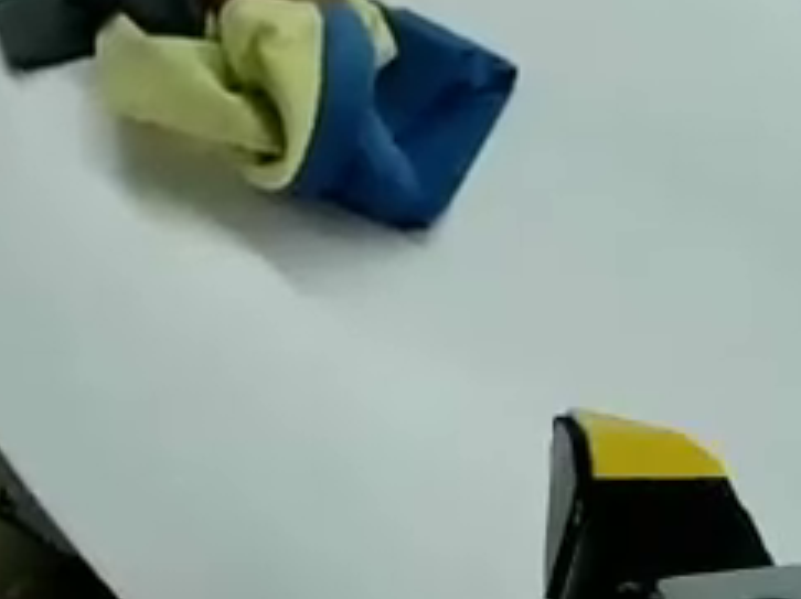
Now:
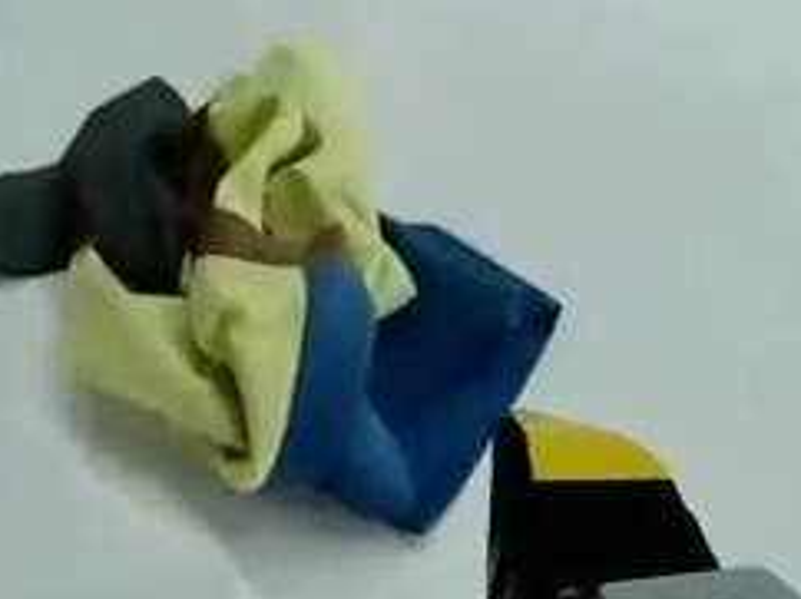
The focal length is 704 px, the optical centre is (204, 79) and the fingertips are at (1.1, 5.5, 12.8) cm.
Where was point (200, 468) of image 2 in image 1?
[229, 177]
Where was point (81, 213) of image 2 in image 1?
out of view
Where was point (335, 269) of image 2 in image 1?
[340, 8]
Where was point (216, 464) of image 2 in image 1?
[246, 170]
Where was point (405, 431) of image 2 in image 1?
[406, 148]
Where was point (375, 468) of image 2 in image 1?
[391, 168]
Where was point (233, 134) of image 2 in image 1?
out of view
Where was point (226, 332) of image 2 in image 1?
[259, 48]
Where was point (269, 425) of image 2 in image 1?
[300, 127]
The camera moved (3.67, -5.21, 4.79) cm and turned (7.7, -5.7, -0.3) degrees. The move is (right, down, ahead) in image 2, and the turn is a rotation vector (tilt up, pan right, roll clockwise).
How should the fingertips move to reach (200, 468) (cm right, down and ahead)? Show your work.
Same point in image 1: (229, 177)
Lens distortion: too large to triangulate
Depth by eye ≈ 21.6 cm
Right of the camera ≈ -0.2 cm
Down from the camera ≈ 13.4 cm
From the fingertips = (right, down, depth) - fingertips = (-0.2, 13.4, 21.6) - (1.1, 5.5, 12.8) = (-1.3, 7.9, 8.8) cm
Between the fingers? no
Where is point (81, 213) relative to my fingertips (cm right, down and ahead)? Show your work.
Same point in image 1: out of view, so can't triangulate
Depth by eye ≈ 28.4 cm
Right of the camera ≈ -5.1 cm
Down from the camera ≈ 5.5 cm
From the fingertips = (right, down, depth) - fingertips = (-5.1, 5.5, 28.4) - (1.1, 5.5, 12.8) = (-6.2, 0.0, 15.6) cm
Between the fingers? no
